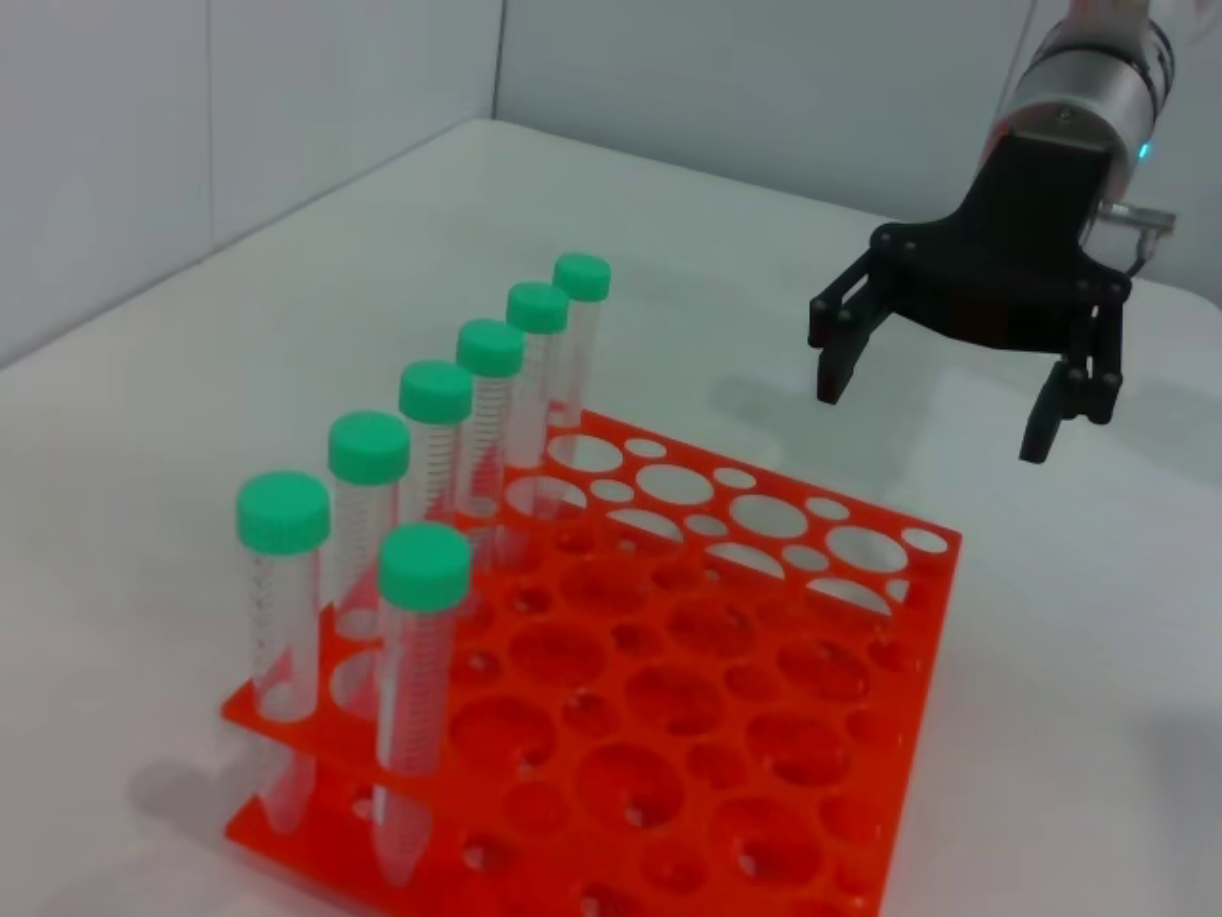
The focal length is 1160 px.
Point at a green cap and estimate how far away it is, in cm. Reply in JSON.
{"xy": [281, 505], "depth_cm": 26.8}
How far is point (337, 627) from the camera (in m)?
0.329
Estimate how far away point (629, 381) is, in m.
0.600
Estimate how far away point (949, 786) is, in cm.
39.5
